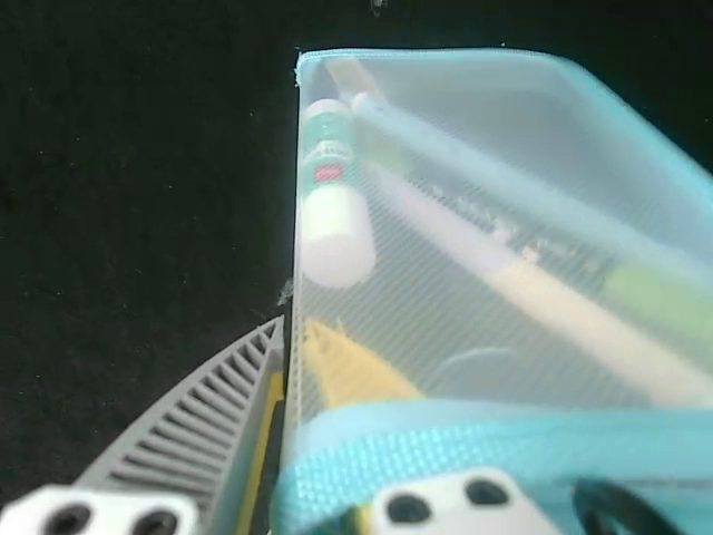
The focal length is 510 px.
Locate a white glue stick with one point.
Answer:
[332,202]

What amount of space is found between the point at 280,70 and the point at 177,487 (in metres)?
0.196

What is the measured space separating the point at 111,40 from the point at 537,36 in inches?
7.62

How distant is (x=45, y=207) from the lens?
242 mm

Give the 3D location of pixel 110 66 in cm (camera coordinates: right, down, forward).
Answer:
(-10.7, -8.9, 23.4)

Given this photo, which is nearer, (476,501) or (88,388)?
(476,501)

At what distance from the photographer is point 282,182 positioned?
24.1cm

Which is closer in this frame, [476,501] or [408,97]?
[476,501]

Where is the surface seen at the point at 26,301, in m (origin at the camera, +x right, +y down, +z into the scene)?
(-0.154, 0.020, 0.247)

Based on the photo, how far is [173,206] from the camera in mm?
243

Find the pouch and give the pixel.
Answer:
(480, 256)

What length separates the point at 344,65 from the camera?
0.223m

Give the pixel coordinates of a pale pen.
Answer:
[535,290]

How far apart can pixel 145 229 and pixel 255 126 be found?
0.237ft

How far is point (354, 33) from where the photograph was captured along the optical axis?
0.758ft

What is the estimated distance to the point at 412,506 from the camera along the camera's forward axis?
0.241ft

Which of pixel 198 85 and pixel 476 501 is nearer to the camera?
pixel 476 501

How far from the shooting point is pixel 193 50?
234mm

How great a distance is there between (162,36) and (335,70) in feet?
0.269

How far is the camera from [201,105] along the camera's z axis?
0.237m
